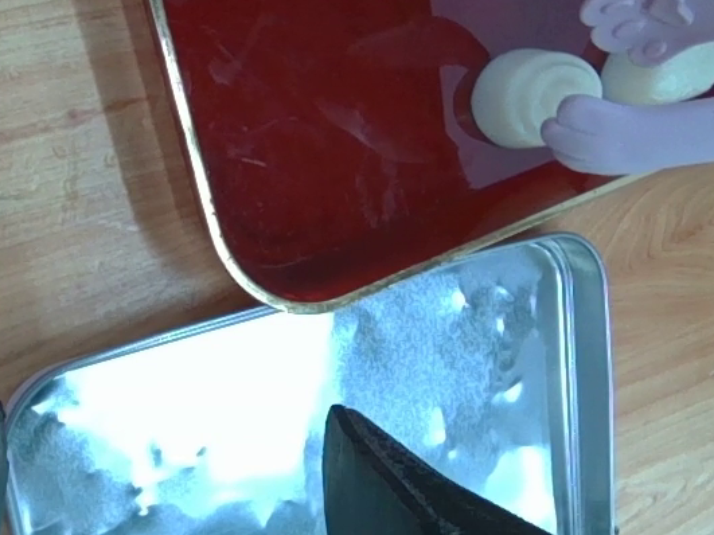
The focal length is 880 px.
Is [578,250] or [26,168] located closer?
[26,168]

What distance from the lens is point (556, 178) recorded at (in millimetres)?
264

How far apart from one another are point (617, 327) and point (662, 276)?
0.02 metres

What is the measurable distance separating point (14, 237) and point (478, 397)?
14.7 centimetres

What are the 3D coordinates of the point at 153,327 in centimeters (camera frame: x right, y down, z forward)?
(-4.9, 1.4, 20.6)

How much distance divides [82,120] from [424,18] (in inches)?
3.80

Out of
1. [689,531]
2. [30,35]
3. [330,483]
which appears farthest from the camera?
[689,531]

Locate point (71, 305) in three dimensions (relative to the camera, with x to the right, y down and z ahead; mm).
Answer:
(-65, 9, 193)

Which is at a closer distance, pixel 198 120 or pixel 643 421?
pixel 198 120

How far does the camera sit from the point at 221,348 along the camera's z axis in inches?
8.51

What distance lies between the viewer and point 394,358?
0.25 meters

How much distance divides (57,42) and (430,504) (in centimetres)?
13.4

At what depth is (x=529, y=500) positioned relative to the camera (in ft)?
0.95

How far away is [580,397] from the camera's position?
29.3 centimetres

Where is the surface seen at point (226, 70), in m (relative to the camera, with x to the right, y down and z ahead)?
(-0.031, -0.046, 0.207)

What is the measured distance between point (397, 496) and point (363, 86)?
0.15 meters

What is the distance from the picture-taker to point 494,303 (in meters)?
0.27

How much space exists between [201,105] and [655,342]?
0.19 meters

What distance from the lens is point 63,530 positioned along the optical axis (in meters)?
0.20

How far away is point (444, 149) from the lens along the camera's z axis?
24.9 centimetres

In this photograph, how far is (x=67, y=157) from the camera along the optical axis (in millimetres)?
189

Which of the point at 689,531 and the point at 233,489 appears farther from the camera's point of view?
the point at 689,531

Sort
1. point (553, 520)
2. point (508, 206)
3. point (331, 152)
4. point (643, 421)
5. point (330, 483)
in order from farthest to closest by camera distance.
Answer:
point (643, 421) → point (553, 520) → point (508, 206) → point (331, 152) → point (330, 483)
